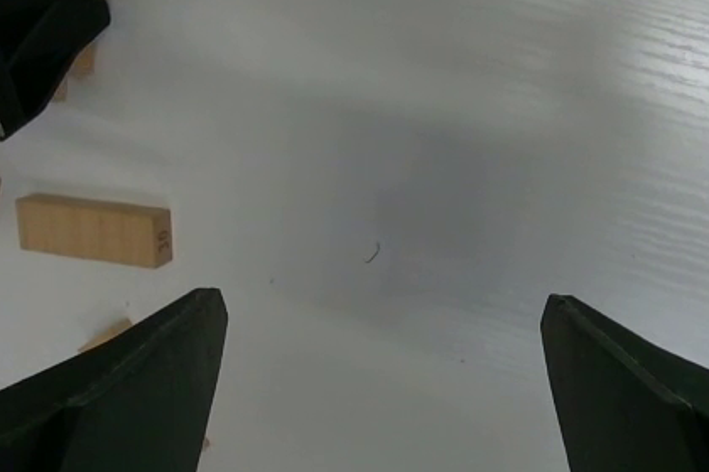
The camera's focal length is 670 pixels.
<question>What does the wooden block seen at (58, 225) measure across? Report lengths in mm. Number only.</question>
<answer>26</answer>
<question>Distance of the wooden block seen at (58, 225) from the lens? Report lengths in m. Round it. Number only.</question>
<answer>0.30</answer>
